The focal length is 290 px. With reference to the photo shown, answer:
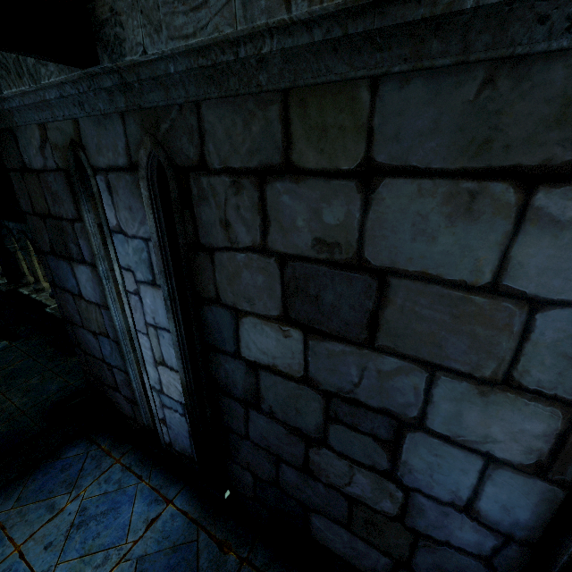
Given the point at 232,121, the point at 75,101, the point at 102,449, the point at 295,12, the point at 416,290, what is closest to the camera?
the point at 295,12

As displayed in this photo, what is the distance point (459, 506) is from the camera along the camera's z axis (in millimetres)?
1708

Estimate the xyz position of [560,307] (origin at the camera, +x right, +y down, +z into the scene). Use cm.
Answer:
(108, 9, 113)

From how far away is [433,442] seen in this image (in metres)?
1.64

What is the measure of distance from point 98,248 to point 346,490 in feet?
9.86

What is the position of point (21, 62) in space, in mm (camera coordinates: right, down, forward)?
(-1887, -1599, 2043)

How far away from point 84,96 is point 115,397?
3.56m

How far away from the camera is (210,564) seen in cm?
278

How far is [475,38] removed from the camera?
0.97 m

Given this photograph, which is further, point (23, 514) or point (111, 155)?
point (23, 514)

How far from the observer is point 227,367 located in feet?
7.82

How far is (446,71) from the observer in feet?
3.43

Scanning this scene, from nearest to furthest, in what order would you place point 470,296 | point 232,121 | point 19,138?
point 470,296, point 232,121, point 19,138

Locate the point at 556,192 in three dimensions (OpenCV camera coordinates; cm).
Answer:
(96, -33, 101)

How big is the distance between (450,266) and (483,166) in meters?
0.41

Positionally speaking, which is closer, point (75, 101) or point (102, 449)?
point (75, 101)

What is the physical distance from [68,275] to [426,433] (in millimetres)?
3819

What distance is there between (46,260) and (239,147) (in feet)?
10.6

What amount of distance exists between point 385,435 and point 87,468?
3.93 meters

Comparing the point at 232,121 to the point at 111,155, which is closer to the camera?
the point at 232,121

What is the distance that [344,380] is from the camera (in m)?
1.81

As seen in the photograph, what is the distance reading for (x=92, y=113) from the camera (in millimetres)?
2059

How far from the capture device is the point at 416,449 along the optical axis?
171 centimetres
